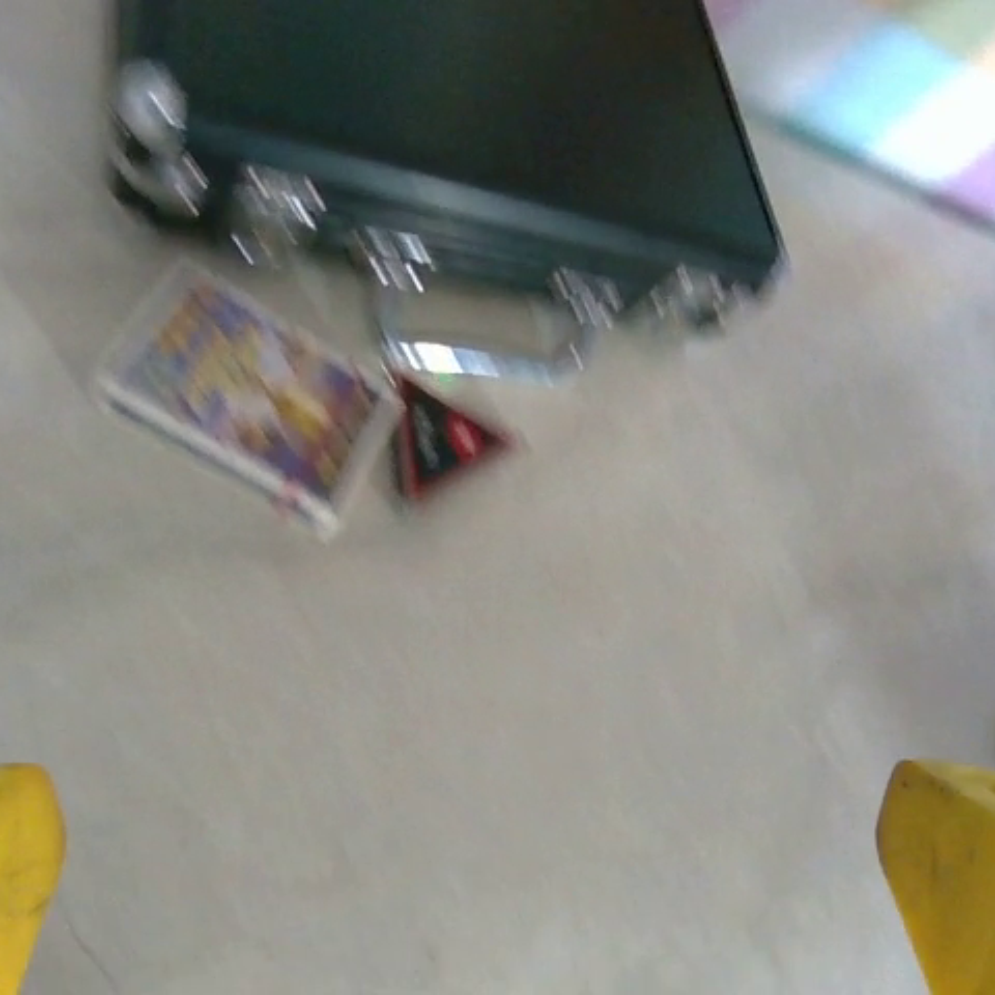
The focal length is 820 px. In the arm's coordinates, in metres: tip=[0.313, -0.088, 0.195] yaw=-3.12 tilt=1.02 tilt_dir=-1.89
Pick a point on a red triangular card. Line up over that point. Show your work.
Red triangular card: pixel (438, 440)
Where the gripper would land: (168, 874)
Gap right in the picture ~ 0.077 m
Gap up in the picture ~ 0.156 m
Picture right, in the arm's axes = (cos(yaw), sin(yaw)) = (cos(-3.12), sin(-3.12)) = (-1.000, -0.022)
Picture up, in the arm's axes = (-sin(yaw), cos(yaw)) = (0.022, -1.000)
Move = gap right * picture right + gap up * picture up = 0.077 * (-1.000, -0.022) + 0.156 * (0.022, -1.000) = (-0.074, -0.158) m
Goal = tip + move = (0.313, -0.088) + (-0.074, -0.158) = (0.239, -0.246) m
Distance to move = sqrt((-0.074)**2 + (-0.158)**2) = 0.174 m
Lined up before the move (within 0.02 m)? 0.174 >= 0.02, so no
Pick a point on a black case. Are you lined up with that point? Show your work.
Black case: pixel (432, 104)
Where the gripper would land: (168, 874)
Gap right in the picture ~ 0.042 m
Gap up in the picture ~ 0.261 m
Picture right, in the arm's axes = (cos(yaw), sin(yaw)) = (cos(-3.12), sin(-3.12)) = (-1.000, -0.022)
Picture up, in the arm's axes = (-sin(yaw), cos(yaw)) = (0.022, -1.000)
Move = gap right * picture right + gap up * picture up = 0.042 * (-1.000, -0.022) + 0.261 * (0.022, -1.000) = (-0.036, -0.262) m
Goal = tip + move = (0.313, -0.088) + (-0.036, -0.262) = (0.277, -0.350) m
Distance to move = sqrt((-0.036)**2 + (-0.262)**2) = 0.264 m
Lined up (within 0.02 m)? 0.264 >= 0.02, so no
